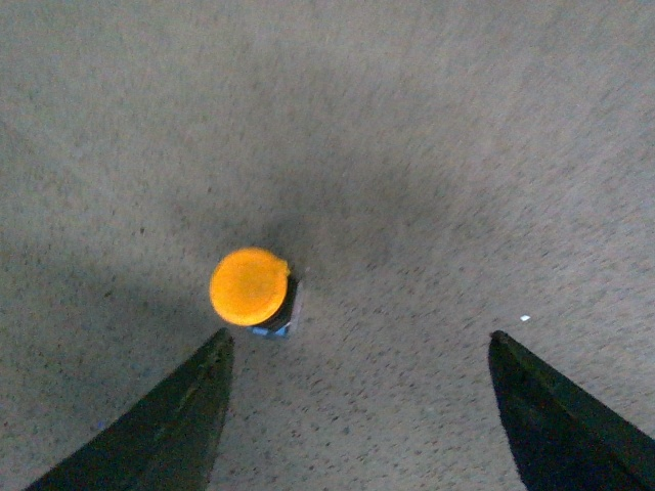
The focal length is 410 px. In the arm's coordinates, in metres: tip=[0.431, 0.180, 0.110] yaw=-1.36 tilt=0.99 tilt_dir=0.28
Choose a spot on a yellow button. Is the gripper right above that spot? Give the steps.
Yellow button: pixel (249, 283)
Going straight down, the gripper lands at: (365, 402)
Error right in the picture ≈ -0.051 m
Error up in the picture ≈ 0.045 m
Picture right, in the arm's axes = (cos(yaw), sin(yaw)) = (cos(-1.36), sin(-1.36)) = (0.209, -0.978)
Picture up, in the arm's axes = (-sin(yaw), cos(yaw)) = (0.978, 0.209)
Move = error right * picture right + error up * picture up = -0.051 * (0.209, -0.978) + 0.045 * (0.978, 0.209) = (0.033, 0.059) m
Goal = tip + move = (0.431, 0.180) + (0.033, 0.059) = (0.464, 0.239) m
Length of the move = sqrt(0.033^2 + 0.059^2) = 0.068 m
Lined up (within 0.02 m)? 0.068 >= 0.02, so no
